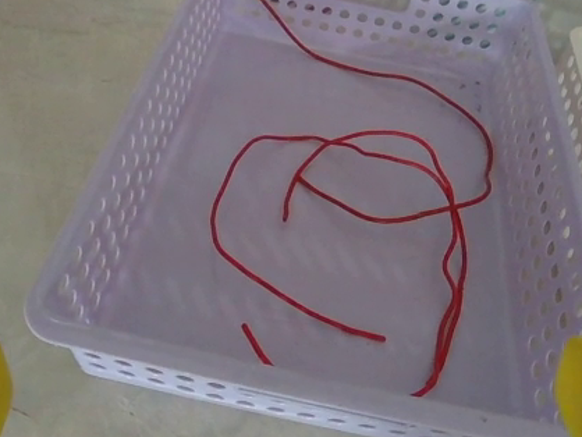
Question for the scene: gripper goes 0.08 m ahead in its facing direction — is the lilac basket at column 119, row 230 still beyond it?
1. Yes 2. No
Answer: 1. Yes
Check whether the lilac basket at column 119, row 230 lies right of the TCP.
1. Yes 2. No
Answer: 2. No
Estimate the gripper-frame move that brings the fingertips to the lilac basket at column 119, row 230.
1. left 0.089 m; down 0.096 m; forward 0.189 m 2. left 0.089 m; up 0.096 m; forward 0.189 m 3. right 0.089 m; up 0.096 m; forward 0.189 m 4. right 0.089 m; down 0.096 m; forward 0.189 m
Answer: 1. left 0.089 m; down 0.096 m; forward 0.189 m
